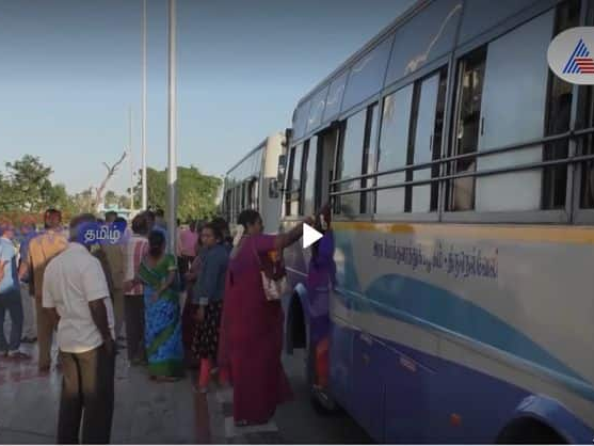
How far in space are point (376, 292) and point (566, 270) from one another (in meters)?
2.39

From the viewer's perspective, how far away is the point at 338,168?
666 centimetres

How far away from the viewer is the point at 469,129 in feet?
12.8

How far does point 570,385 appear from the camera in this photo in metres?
2.71

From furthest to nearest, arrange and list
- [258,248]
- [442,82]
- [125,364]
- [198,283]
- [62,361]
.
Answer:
[125,364] → [198,283] → [258,248] → [62,361] → [442,82]

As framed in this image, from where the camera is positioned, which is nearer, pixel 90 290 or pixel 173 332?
pixel 90 290

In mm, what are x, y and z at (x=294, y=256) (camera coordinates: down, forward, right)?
(370, 7904, -23)

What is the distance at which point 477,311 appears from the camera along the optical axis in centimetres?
347

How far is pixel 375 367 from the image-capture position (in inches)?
200

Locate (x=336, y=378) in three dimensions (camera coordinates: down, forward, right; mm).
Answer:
(1333, 6167, 339)

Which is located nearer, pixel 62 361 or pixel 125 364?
pixel 62 361

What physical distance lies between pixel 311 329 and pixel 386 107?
246cm

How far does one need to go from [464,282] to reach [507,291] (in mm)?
452

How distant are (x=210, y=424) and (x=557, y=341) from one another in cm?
453

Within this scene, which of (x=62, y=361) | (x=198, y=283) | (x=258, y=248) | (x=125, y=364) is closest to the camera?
(x=62, y=361)

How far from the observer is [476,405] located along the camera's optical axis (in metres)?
3.47

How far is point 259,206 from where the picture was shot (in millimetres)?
17442

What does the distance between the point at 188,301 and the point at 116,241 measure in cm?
156

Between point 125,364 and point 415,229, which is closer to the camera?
point 415,229

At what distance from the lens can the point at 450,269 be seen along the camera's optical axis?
12.5 feet

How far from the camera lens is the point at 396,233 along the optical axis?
4750 millimetres

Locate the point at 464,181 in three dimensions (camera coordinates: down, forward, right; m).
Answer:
(-0.22, 3.91, 0.91)

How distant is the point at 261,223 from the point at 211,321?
1.71 metres
